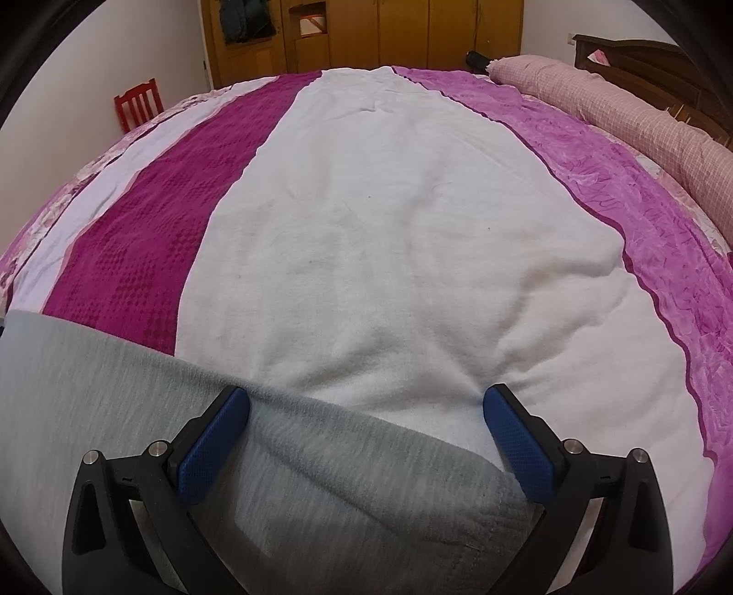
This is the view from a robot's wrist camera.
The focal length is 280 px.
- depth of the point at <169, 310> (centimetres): 11.5
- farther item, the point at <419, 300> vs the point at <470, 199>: point at <470, 199>
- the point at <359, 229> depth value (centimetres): 14.2
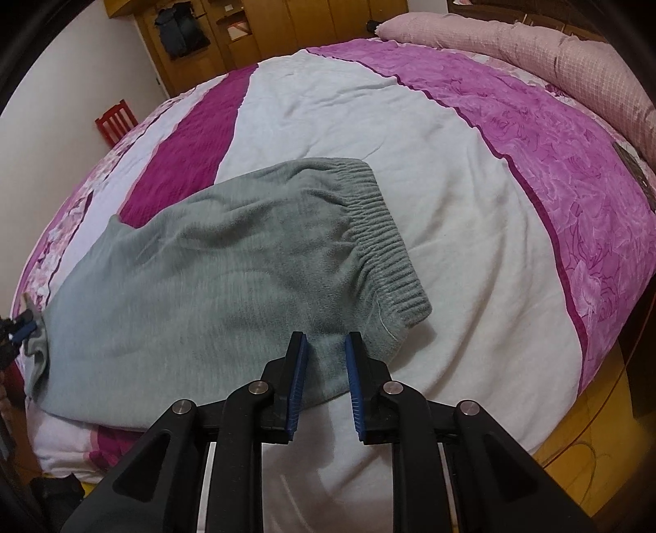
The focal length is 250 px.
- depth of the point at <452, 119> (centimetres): 21.6
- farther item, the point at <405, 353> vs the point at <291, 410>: point at <405, 353>
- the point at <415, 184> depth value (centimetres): 17.0
